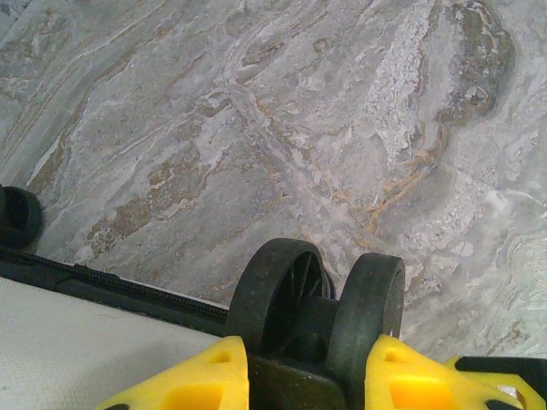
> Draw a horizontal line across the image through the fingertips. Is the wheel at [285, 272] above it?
Yes.
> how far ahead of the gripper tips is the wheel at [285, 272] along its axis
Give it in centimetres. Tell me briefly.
The remaining forward travel before the fingers are even with the wheel at [285, 272] is 1.7cm.
